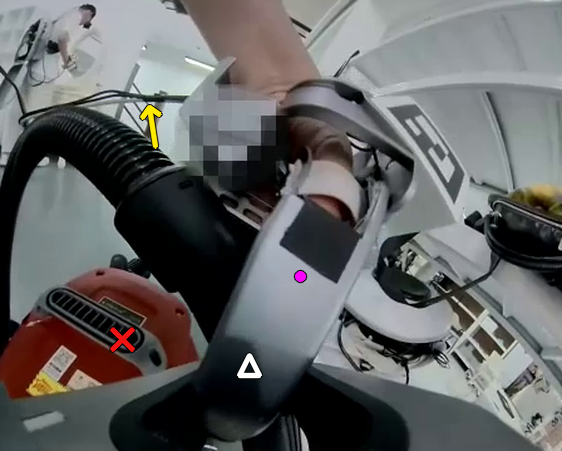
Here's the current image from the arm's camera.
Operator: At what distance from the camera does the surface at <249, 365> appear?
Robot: 43 mm
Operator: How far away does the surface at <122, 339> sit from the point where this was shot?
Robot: 101 mm
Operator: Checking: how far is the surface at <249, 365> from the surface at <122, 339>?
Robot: 139 mm
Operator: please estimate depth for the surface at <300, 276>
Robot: 51 mm
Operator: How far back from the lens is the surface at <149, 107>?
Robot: 2749 mm
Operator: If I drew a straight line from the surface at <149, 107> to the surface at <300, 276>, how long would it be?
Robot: 4126 mm
